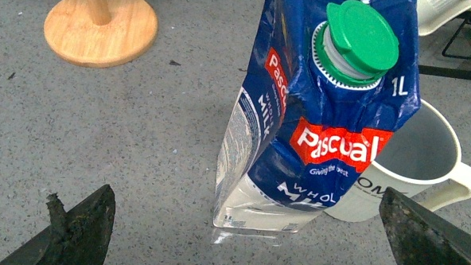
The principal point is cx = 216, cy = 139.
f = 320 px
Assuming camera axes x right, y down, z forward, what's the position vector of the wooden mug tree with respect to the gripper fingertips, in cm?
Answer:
(-14.5, -15.2, 27.0)
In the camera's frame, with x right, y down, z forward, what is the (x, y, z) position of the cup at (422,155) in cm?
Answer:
(16.4, 1.2, 25.1)
